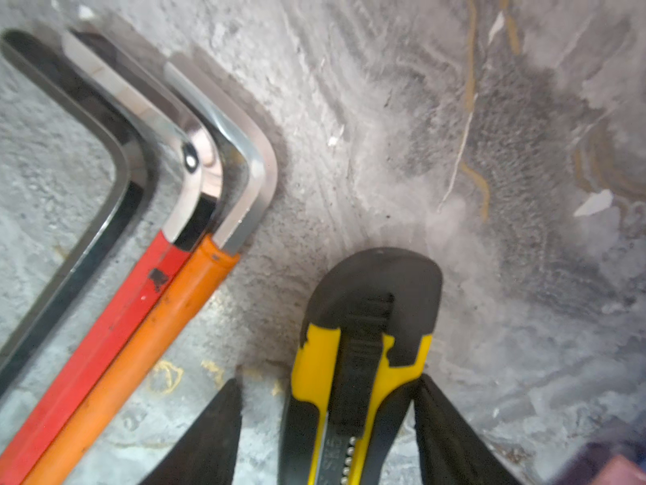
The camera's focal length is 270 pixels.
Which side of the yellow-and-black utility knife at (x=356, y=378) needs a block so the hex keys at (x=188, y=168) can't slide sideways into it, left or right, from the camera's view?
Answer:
left
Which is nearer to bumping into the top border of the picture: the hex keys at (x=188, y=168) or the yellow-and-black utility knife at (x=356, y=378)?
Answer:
the hex keys
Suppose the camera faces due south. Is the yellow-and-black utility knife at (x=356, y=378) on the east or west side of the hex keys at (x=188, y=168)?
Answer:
west
